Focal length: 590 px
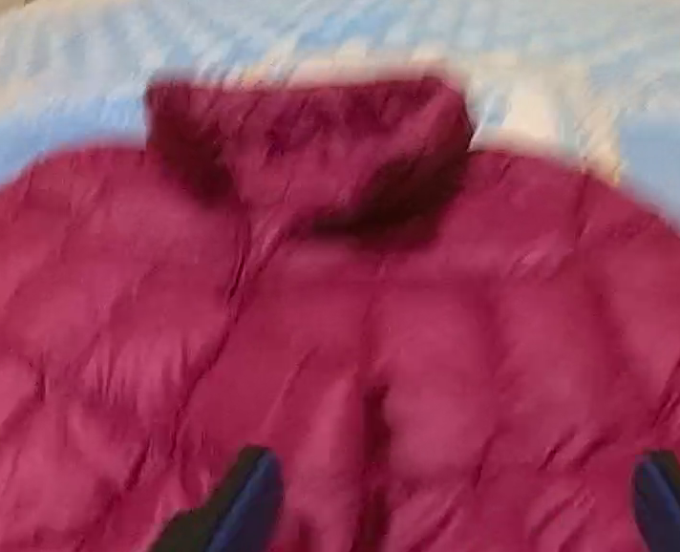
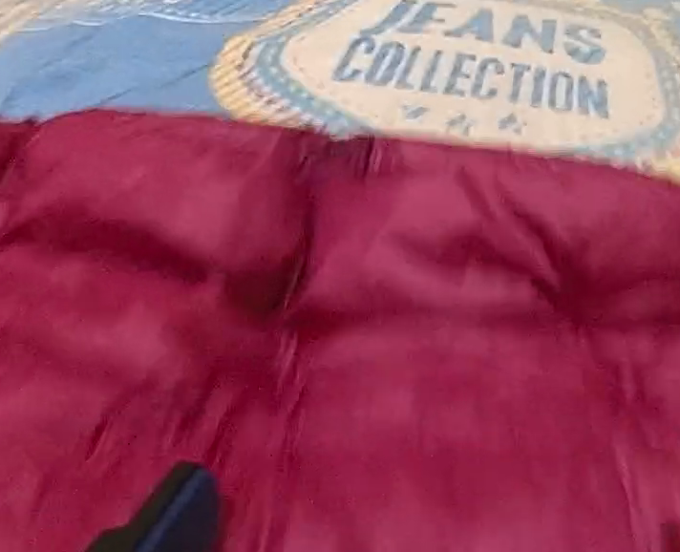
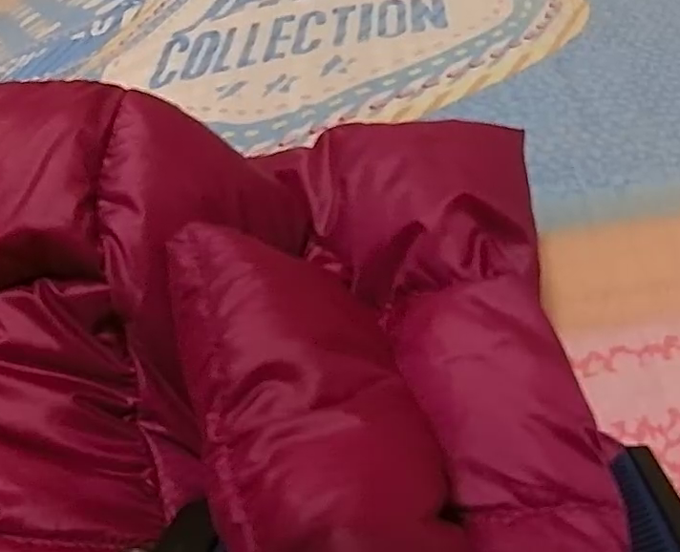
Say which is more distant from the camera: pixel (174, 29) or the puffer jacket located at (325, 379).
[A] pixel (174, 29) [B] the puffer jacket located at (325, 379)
A
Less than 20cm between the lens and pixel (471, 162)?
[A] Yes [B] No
A
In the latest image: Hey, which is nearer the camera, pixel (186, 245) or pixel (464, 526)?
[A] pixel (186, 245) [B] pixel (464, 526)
B
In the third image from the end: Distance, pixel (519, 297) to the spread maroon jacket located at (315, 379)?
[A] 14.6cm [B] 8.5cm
B
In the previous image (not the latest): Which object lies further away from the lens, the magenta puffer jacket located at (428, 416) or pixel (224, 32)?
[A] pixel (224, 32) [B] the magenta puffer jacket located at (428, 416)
A
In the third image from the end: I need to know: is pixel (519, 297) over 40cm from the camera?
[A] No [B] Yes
A
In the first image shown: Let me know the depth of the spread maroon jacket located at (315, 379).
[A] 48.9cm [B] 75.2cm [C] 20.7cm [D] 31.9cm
C
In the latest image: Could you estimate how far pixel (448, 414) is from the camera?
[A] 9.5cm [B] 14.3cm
A
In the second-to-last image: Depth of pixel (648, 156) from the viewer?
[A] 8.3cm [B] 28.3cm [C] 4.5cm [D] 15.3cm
B
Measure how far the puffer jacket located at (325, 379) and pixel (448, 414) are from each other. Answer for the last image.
2.3cm
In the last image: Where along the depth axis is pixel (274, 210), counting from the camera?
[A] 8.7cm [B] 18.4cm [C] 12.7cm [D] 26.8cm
C
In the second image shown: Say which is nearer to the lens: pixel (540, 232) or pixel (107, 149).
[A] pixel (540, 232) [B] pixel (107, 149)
A
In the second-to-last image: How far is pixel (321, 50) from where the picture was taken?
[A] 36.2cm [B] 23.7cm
A
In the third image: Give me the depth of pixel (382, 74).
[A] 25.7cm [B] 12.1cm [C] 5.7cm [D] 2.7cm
A
